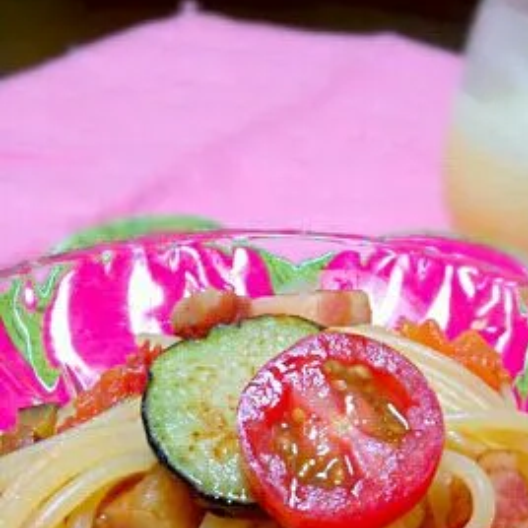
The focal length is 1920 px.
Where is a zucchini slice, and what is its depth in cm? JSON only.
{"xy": [211, 402], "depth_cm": 30.3}
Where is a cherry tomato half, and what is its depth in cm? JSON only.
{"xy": [339, 436], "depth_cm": 29.0}
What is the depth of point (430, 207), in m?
0.519
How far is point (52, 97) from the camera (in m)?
0.563
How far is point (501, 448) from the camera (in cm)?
33.0
